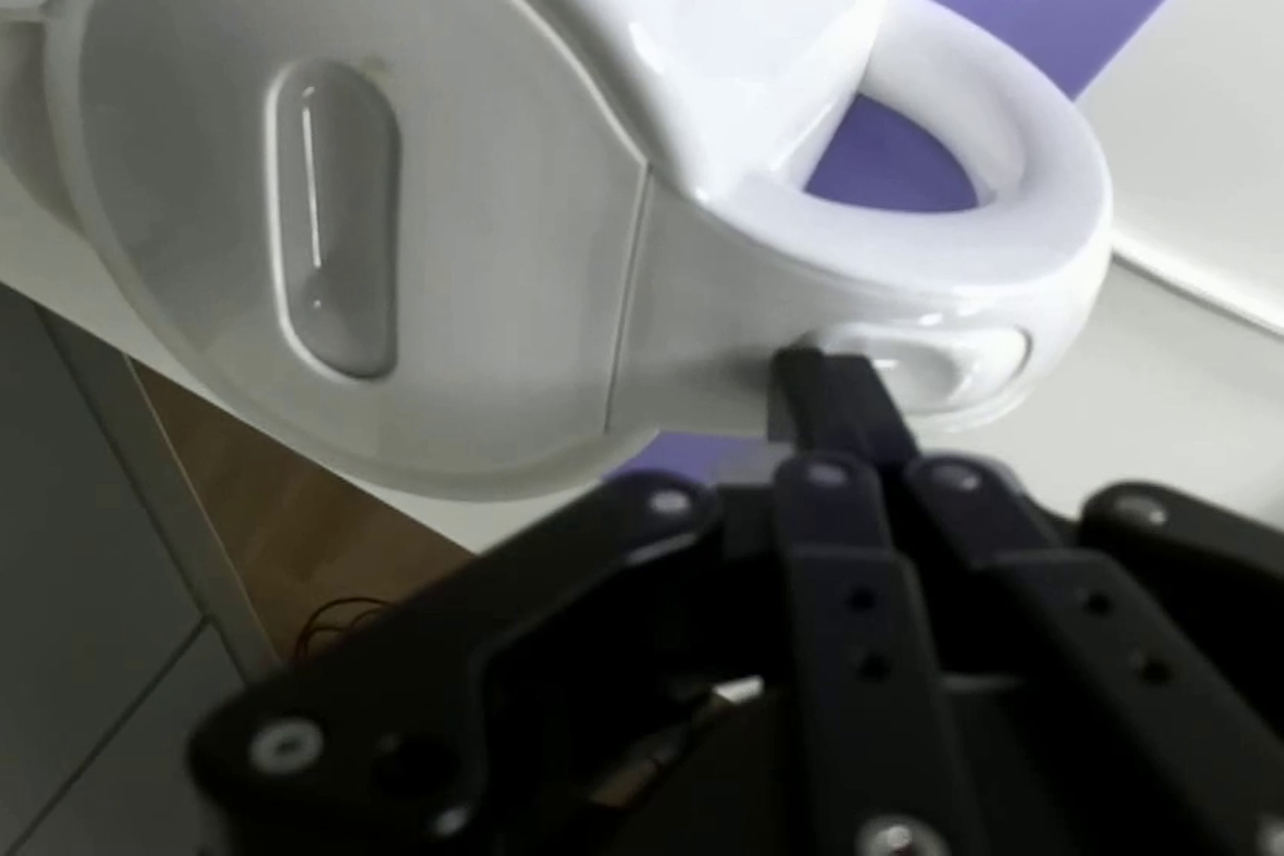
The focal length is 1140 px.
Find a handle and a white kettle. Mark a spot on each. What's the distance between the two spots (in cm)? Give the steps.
Handle: pixel (951, 78), depth ≈ 25.5 cm
White kettle: pixel (448, 51), depth ≈ 15.9 cm
Offset in the image plane ≈ 9.9 cm
Depth offset = 25.5 - 15.9 = 9.6 cm
Distance = sqrt(offset in the image plane^2 + depth offset^2) = sqrt(9.9^2 + 9.6^2) = 13.8 cm
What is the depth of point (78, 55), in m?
0.185
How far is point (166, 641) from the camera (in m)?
1.870
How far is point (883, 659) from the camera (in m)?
0.089
